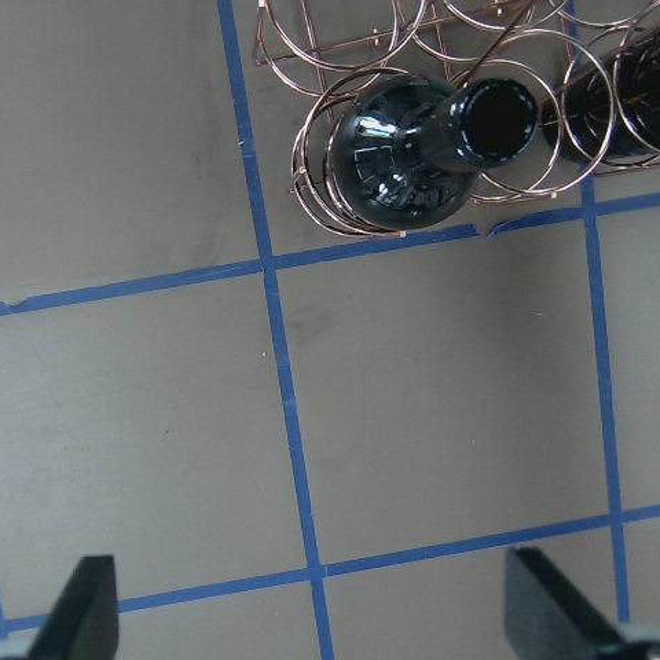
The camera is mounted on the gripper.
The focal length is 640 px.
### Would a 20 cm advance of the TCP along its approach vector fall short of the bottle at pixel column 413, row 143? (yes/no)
no

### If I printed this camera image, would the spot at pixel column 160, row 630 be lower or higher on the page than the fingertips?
lower

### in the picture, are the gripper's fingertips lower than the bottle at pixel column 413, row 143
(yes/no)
yes

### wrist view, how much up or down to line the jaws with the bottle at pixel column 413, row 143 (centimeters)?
up 12.6 cm

